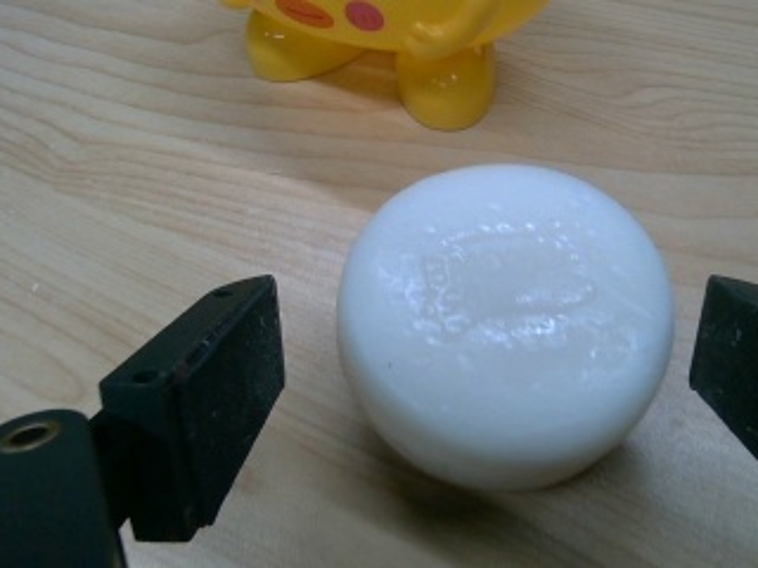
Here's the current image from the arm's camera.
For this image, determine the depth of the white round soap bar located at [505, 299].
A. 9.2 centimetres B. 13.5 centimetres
A
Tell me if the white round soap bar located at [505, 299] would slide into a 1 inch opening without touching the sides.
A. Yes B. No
B
